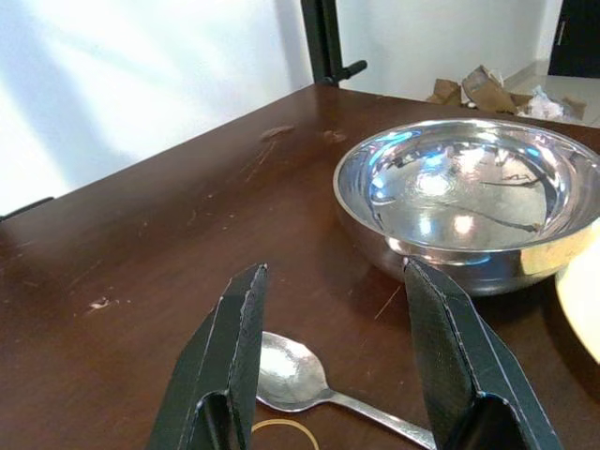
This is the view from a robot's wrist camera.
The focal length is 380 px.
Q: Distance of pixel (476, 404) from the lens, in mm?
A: 67
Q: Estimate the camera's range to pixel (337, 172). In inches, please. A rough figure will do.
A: 11
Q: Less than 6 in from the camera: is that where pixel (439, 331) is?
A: Yes
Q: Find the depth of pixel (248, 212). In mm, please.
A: 392
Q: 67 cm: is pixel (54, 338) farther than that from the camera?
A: No
